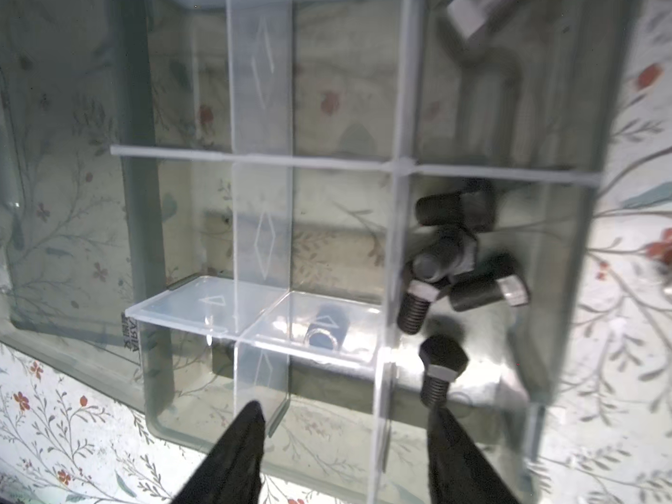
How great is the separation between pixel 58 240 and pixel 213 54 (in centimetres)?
18.5

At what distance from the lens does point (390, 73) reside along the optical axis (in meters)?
0.15

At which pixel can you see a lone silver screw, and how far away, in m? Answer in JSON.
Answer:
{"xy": [484, 0], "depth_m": 0.119}

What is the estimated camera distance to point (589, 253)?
0.15m

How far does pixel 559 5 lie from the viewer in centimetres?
12.6

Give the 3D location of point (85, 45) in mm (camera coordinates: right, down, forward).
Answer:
(-158, -123, 203)

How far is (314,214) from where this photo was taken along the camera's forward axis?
0.600 feet

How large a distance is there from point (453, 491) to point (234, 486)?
51 mm

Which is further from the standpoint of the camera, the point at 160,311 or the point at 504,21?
the point at 160,311

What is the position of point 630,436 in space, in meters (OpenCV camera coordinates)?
(0.147, 0.086, 0.160)

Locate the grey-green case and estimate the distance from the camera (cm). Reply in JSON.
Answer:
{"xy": [51, 204], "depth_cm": 24.5}

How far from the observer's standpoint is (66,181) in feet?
0.77

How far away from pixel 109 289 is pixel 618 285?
31.5 cm

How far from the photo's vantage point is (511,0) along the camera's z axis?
121 millimetres

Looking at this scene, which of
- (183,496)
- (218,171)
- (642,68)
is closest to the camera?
(183,496)

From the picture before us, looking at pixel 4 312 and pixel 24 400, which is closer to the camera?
pixel 4 312

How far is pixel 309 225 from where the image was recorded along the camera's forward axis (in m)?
0.18

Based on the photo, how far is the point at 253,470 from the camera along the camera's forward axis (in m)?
0.08

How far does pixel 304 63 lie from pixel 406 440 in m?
0.21
